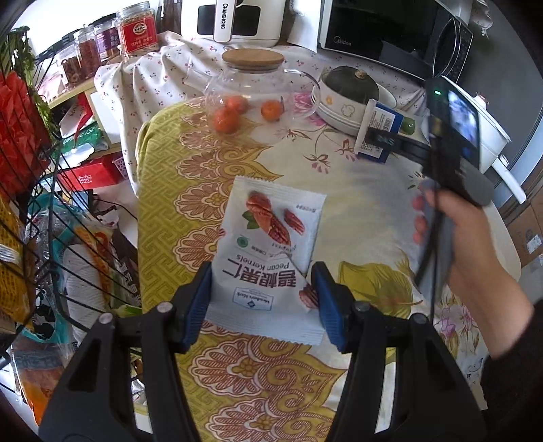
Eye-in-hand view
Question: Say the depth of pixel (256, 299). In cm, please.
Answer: 10 cm

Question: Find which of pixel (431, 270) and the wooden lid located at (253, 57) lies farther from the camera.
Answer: The wooden lid located at (253, 57)

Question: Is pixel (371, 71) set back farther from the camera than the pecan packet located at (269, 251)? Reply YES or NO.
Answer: YES

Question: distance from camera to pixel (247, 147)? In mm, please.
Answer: 289 mm

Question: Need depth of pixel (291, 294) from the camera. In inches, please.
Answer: 4 in

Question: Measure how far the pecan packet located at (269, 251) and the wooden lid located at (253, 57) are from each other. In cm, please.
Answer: 24 cm

